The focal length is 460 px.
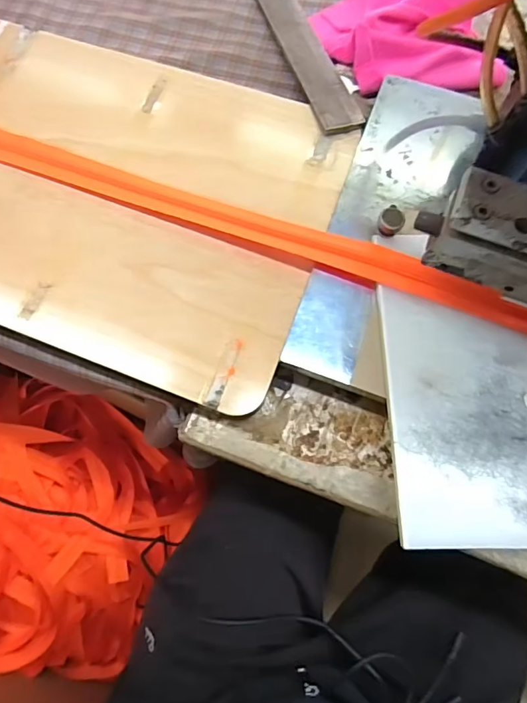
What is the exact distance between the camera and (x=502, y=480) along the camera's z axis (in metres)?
0.321

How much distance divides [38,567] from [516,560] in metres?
0.746

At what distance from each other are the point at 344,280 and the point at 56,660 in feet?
2.893

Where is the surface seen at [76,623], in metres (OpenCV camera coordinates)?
(-0.334, 0.486, 0.811)

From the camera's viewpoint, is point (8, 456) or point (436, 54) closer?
point (436, 54)

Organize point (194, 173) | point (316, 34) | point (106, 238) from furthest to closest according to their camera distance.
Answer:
point (316, 34)
point (194, 173)
point (106, 238)

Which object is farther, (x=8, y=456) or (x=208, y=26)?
(x=8, y=456)

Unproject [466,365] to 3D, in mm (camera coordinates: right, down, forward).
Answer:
(149, 10, 347)

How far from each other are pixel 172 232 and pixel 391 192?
0.190m

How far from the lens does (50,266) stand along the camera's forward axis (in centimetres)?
37.4

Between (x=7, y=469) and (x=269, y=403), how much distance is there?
1.988ft

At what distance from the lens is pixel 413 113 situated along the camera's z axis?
0.428 m

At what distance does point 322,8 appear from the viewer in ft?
1.641

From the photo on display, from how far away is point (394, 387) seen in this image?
0.337 metres

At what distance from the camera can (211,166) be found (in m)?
0.425

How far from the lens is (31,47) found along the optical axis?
0.457m

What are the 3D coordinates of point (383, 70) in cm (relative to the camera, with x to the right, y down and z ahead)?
(11.7, -27.5, 46.3)

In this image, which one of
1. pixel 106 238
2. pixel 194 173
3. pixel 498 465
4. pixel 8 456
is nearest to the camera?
pixel 498 465

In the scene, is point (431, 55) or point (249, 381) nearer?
point (249, 381)

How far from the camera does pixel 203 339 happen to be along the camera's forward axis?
360 mm

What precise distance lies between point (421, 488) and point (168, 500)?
0.617 metres

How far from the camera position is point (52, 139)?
42.0 cm

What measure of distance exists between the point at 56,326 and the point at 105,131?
0.200m
